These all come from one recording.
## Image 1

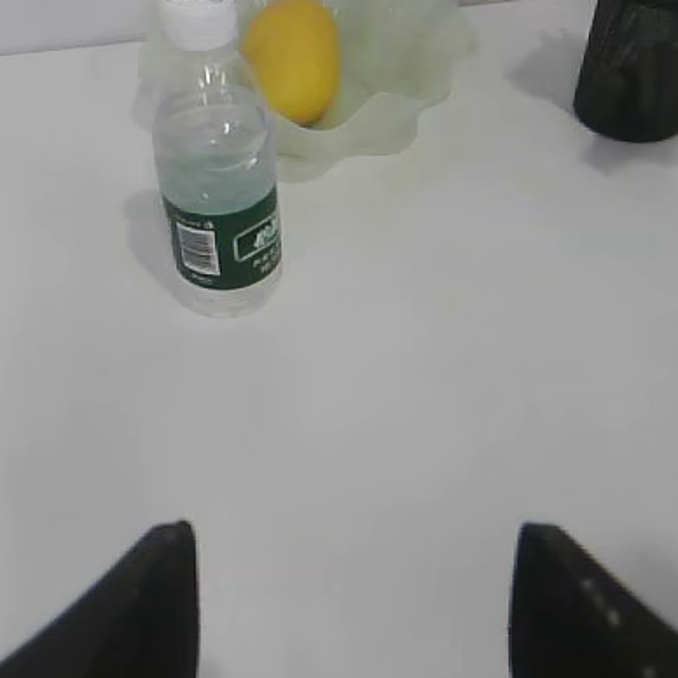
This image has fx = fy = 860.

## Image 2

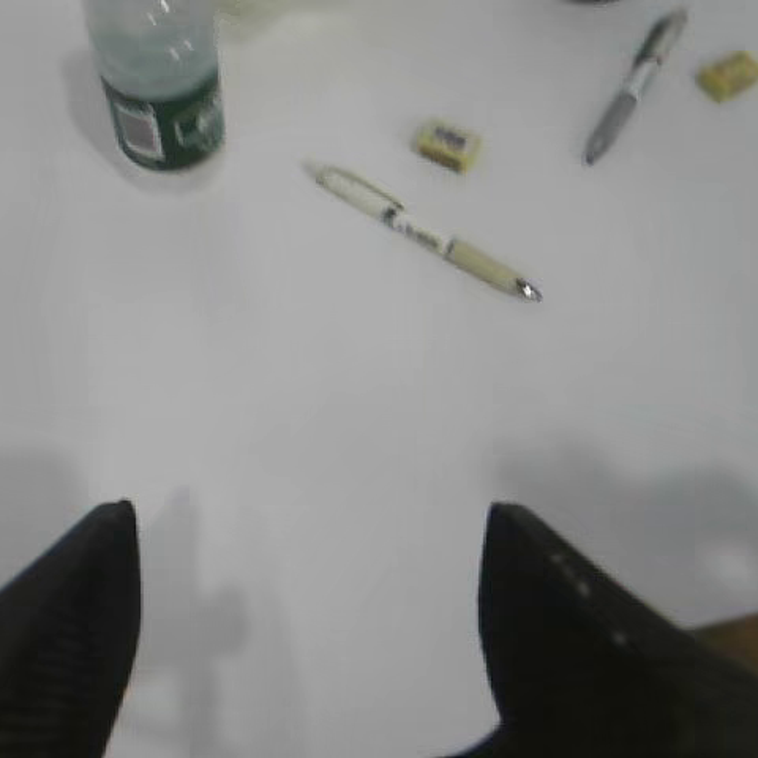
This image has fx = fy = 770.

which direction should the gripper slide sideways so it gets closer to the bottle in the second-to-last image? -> Left.
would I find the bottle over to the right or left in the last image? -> Left.
